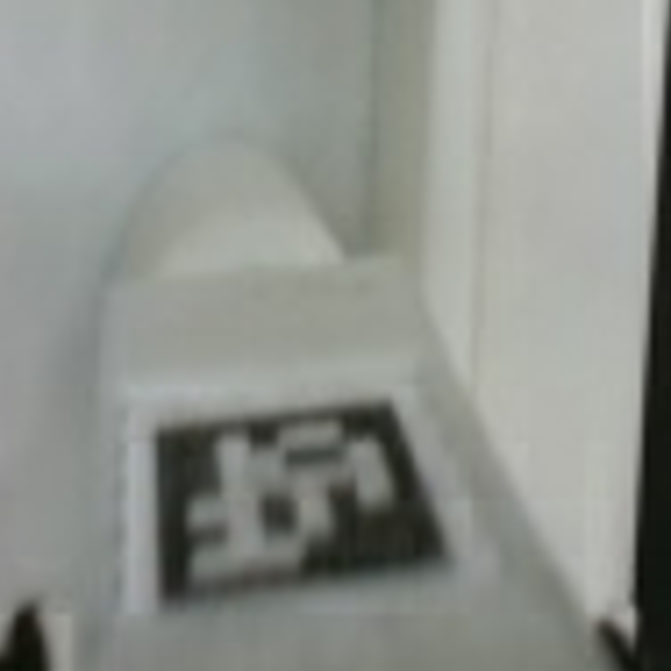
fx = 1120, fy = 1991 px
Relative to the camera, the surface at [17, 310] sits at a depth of 14 centimeters.
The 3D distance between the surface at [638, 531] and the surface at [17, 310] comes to 9 centimeters.
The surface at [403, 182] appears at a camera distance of 14 centimeters.
